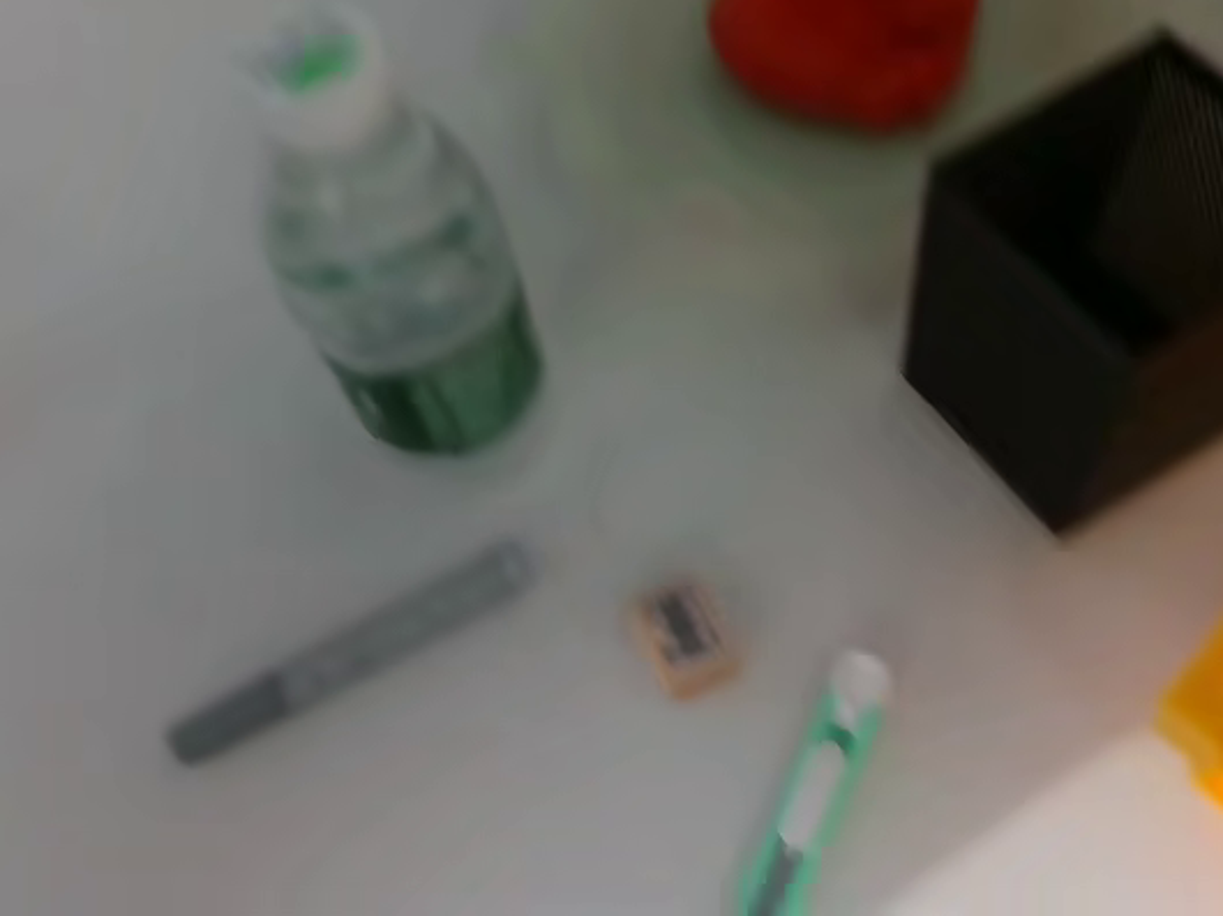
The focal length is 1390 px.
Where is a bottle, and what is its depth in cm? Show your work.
Pixel: (384, 234)
Opposite edges: (279, 284), (483, 182)
Size in pixels = sqrt((483 - 279)^2 + (284 - 182)^2) = 228 px
Actual size: about 5.6 cm
Depth = focal length * actual size / size in pixels = 1390 * 5.6 / 228 = 34.1 cm
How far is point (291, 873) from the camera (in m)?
0.373
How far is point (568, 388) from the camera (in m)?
0.432
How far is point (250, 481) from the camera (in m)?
0.434
